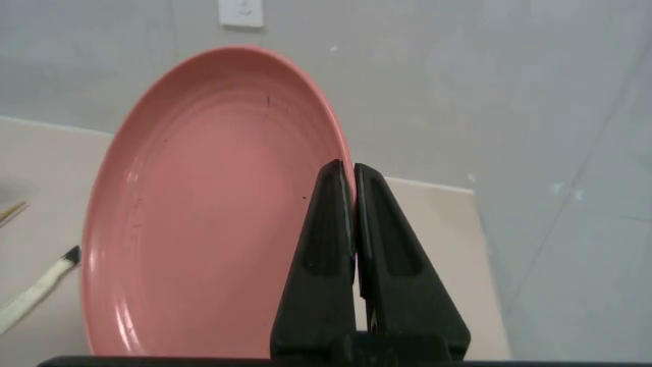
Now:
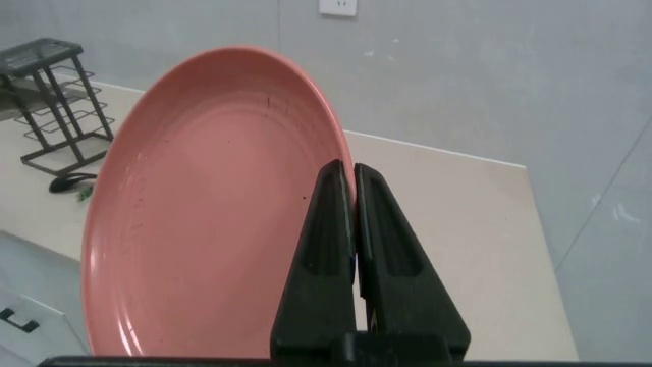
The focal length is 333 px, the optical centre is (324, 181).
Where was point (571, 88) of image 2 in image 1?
[518, 94]
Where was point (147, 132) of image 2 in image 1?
moved
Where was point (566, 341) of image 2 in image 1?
out of view
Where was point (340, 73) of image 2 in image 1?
hidden
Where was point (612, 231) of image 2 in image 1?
[575, 251]
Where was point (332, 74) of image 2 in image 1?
hidden
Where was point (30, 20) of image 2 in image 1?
out of view
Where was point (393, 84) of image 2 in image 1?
hidden
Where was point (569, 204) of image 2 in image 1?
[527, 224]
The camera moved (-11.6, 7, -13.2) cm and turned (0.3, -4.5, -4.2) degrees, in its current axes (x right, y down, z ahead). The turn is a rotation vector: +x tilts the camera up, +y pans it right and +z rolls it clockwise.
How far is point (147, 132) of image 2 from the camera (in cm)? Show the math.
In image 1: it moved, so can't triangulate
Estimated depth ≈ 18.3 cm
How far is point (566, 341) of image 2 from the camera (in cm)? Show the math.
In image 1: out of view, so can't triangulate
Estimated depth ≈ 43.3 cm
